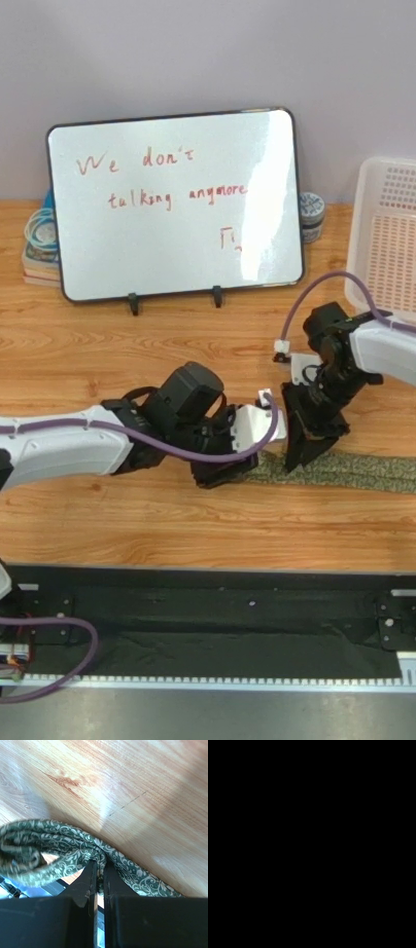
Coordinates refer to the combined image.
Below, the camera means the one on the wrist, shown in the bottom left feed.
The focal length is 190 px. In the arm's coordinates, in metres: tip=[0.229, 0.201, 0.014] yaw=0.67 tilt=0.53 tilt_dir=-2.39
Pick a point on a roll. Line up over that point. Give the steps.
Roll: at (100, 866)
Spot straight below the gripper: (105, 859)
Error right in the image ≈ 0.004 m
Error up in the image ≈ 0.017 m, after correcting for the viewing angle (in raw pixels, the point is below the landing spot)
Image right, in the arm's axes = (cos(yaw), sin(yaw)) = (cos(0.67), sin(0.67)) = (0.784, 0.621)
Image up, in the arm's axes = (-sin(yaw), cos(yaw)) = (-0.621, 0.784)
Move = error right × image right + error up × image up = 0.004 × (0.784, 0.621) + 0.017 × (-0.621, 0.784) = (-0.007, 0.016) m
Goal = tip + move = (0.229, 0.201) + (-0.007, 0.016) = (0.222, 0.217) m
Length of the move = √((-0.007)² + 0.016²) = 0.017 m
Lined up to begin with (within 0.02 m)? 0.017 < 0.02, so yes
